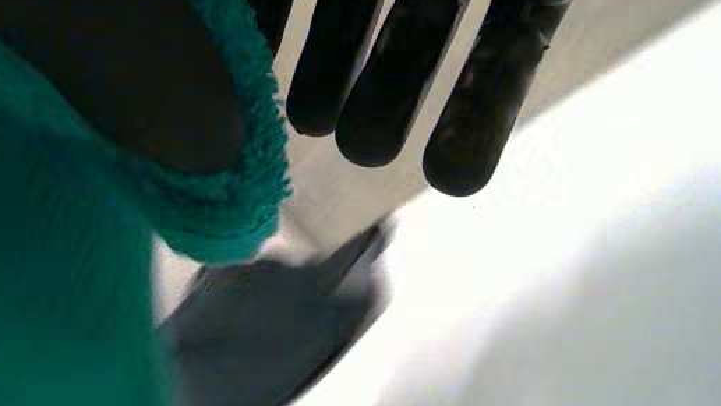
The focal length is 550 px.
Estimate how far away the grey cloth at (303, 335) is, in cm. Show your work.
Actual size ≈ 15.9 cm
Edges: (176, 369), (376, 316)
Apparent size = √((376 - 176)² + (369 - 316)²) = 207 px
Depth = focal length × actual size / apparent size = 550 × 15.9 / 207 = 42.2 cm
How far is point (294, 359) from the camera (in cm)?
38.4
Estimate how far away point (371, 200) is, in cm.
76.3
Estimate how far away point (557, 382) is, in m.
0.204
